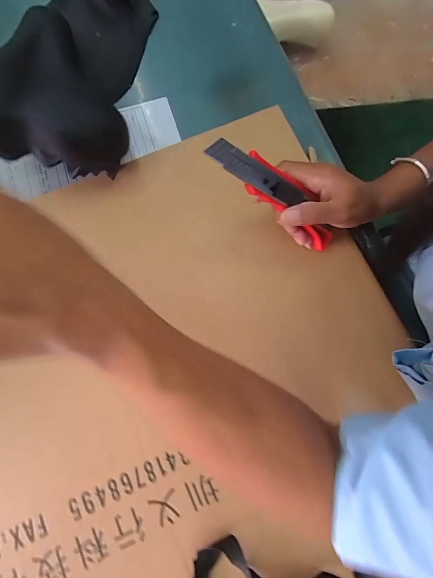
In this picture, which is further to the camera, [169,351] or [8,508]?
[8,508]

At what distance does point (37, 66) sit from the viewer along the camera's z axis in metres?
0.314

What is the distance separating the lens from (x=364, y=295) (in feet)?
1.005

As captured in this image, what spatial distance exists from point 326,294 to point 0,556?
40.9 cm

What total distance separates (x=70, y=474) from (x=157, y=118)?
0.416 m

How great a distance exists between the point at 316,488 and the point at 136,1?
0.576 m

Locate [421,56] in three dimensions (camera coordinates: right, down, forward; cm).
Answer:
(43.3, -48.9, 59.4)

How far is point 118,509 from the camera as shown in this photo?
0.267m

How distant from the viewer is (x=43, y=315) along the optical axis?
0.312 feet

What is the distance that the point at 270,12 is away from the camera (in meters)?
0.554

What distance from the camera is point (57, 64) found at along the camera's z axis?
33.5 centimetres

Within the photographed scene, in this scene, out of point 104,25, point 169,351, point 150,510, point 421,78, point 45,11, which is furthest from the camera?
point 421,78

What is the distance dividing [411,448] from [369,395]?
145 millimetres

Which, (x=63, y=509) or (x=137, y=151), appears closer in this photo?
(x=63, y=509)

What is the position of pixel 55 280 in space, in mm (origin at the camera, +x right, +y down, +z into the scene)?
(-54, -3, 97)

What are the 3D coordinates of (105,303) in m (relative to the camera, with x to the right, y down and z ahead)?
(-0.043, 0.006, 0.113)

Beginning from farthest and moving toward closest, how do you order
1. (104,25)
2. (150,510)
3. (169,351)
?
1. (104,25)
2. (150,510)
3. (169,351)

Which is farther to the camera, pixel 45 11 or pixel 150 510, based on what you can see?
pixel 45 11

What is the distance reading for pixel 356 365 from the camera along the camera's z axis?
0.288m

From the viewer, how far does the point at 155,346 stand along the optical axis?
12.8 cm

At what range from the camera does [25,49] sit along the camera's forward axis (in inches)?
12.33

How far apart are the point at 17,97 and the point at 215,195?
209 mm

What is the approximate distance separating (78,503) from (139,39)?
568 millimetres
